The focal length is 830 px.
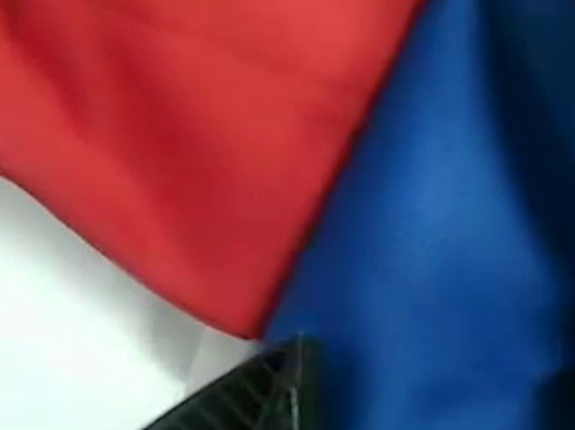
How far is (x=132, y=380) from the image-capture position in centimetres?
20.0

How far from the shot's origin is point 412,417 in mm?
136

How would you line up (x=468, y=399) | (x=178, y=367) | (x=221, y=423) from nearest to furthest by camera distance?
(x=221, y=423) < (x=468, y=399) < (x=178, y=367)

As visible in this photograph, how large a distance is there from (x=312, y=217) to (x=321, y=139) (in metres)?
0.014

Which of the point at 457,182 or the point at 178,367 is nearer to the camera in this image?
the point at 457,182

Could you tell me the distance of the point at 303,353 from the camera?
0.134m

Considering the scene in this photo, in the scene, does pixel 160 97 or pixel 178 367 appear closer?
pixel 160 97

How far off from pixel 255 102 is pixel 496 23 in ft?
0.140

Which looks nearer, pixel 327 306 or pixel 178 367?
pixel 327 306

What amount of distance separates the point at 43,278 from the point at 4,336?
17 millimetres

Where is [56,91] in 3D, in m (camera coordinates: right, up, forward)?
(-0.039, 0.021, 0.150)

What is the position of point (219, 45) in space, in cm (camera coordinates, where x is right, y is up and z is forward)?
(-1.1, 2.8, 14.4)

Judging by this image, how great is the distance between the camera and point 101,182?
14.9 cm

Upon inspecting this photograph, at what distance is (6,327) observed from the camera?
196 millimetres

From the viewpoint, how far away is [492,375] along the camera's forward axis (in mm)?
136

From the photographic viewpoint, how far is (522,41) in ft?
0.439

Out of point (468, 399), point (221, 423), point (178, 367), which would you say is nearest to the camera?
point (221, 423)

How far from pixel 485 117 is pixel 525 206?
0.016 meters

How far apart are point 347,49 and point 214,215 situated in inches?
1.46

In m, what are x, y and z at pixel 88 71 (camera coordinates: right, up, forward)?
(-0.034, 0.024, 0.148)

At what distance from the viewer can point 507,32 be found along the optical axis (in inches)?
5.32

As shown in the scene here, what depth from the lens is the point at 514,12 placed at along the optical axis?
0.134 metres
